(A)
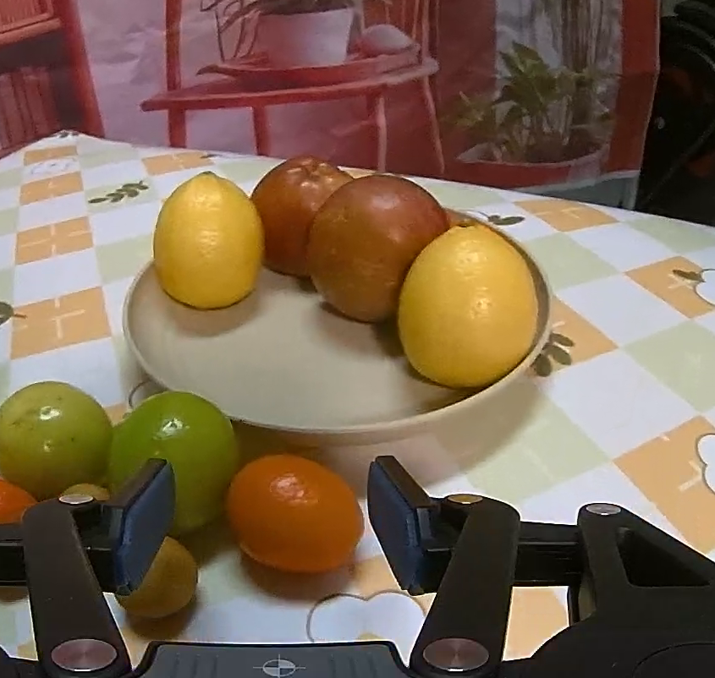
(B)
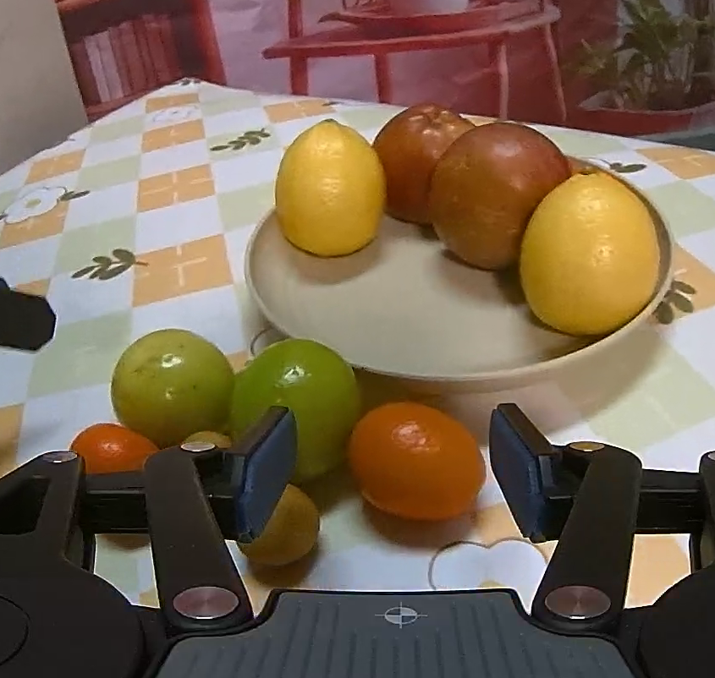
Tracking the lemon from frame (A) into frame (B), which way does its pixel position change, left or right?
right

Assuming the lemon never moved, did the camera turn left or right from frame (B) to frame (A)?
right

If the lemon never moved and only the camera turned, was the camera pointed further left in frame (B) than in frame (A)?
yes

